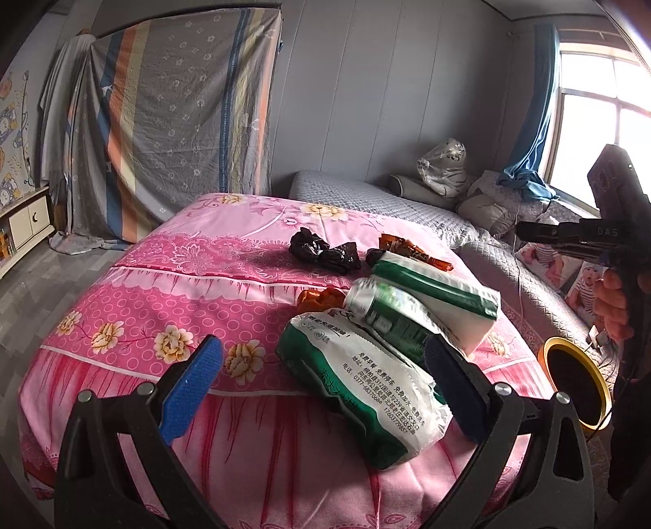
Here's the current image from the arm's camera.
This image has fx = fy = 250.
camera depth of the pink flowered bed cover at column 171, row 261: 35 cm.
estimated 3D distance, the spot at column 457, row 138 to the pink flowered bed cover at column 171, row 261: 246 cm.
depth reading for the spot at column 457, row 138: 190 cm.
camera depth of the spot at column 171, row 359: 20 cm.
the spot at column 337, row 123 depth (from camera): 176 cm.
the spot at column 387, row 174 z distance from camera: 203 cm.
